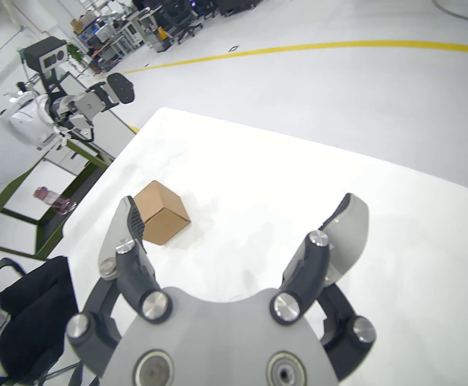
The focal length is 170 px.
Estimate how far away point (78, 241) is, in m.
0.507
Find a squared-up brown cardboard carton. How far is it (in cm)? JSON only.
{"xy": [163, 213], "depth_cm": 30.7}
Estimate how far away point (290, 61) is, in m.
1.489
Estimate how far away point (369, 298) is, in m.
0.187
